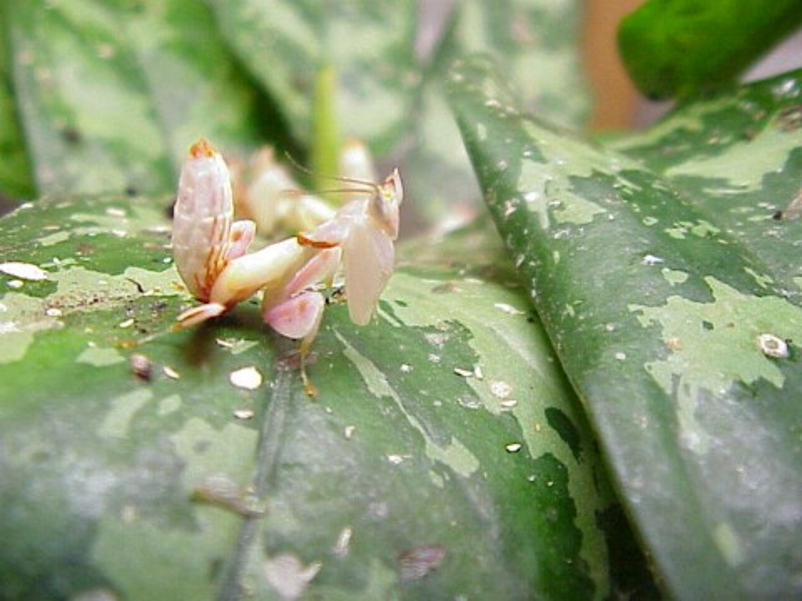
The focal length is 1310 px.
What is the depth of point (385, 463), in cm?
15.4
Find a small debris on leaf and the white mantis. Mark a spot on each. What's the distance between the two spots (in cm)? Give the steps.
Small debris on leaf: pixel (228, 496), depth ≈ 14.5 cm
White mantis: pixel (286, 257), depth ≈ 16.2 cm
Gap across the image ≈ 2.8 cm
Depth gap = 16.2 - 14.5 = 1.7 cm
Straight-line distance = √(gap across the image² + depth gap²) = √(2.8² + 1.7²) = 3.3 cm
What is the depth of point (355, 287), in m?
0.163
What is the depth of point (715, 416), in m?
0.156
